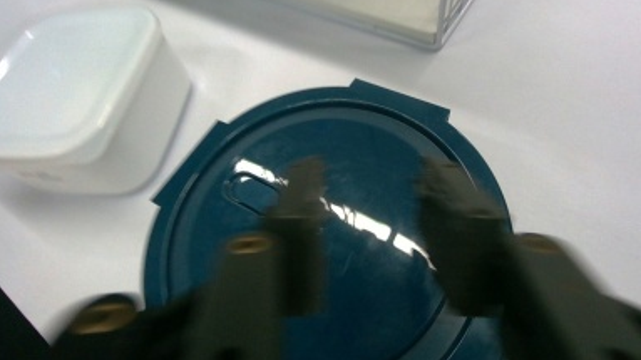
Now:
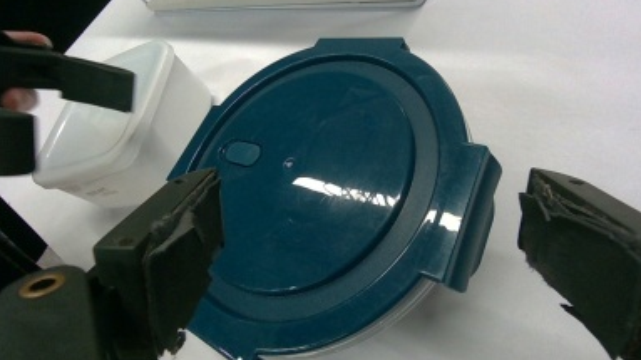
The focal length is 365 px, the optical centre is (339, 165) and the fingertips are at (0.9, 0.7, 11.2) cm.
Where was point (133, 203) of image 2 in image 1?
[75, 191]
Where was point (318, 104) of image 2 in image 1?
[353, 161]
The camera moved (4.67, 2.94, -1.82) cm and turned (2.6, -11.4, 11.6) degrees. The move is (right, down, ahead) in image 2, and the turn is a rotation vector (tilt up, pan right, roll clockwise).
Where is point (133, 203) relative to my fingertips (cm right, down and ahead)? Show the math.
Same point in image 1: (75, 191)
Lens distortion: small
Corrected for the turn = (75, 191) rotated by (-2.6, 11.4, -11.6) degrees = (182, 244)
Parallax in x = 182 − 133 = 49 px
Pixels from centre = 182 − 339 = -157 px
Depth = (focal length × move right − pixels from centre × move ahead) / parallax = (365 × 4.67 − (-157) × (-1.82)) / 49 = (1704.55 − 285.74) / 49 = 1418.81 / 49 = 29.0 cm
Right of the camera = (x − centre x) × depth / focal length = (133 − 339) × 29.0 / 365 = -16.4 cm
Down from the camera = (y − centre y) × depth / focal length = (203 − 165) × 29.0 / 365 = 3.0 cm
From the fingertips = (right, down, depth) − fingertips = (-16.4, 3.0, 29.0) − (0.9, 0.7, 11.2) = (-17.3, 2.3, 17.8) cm
Between the fingers? no
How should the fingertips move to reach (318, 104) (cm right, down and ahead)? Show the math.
Same point in image 1: (353, 161)
Lens distortion: small
Corrected for the turn = (353, 161) rotated by (-2.6, 11.4, -11.6) degrees = (427, 167)
Parallax in x = 427 − 318 = 109 px
Pixels from centre = 427 − 339 = 88 px
Depth = (focal length × move right − pixels from centre × move ahead) / parallax = (365 × 4.67 − 88 × (-1.82)) / 109 = (1704.55 − (-160.16)) / 109 = 1864.71 / 109 = 17.1 cm
Right of the camera = (x − centre x) × depth / focal length = (318 − 339) × 17.1 / 365 = -1.0 cm
Down from the camera = (y − centre y) × depth / focal length = (104 − 165) × 17.1 / 365 = -2.9 cm
From the fingertips = (right, down, depth) − fingertips = (-1.0, -2.9, 17.1) − (0.9, 0.7, 11.2) = (-1.9, -3.6, 5.9) cm
Between the fingers? no
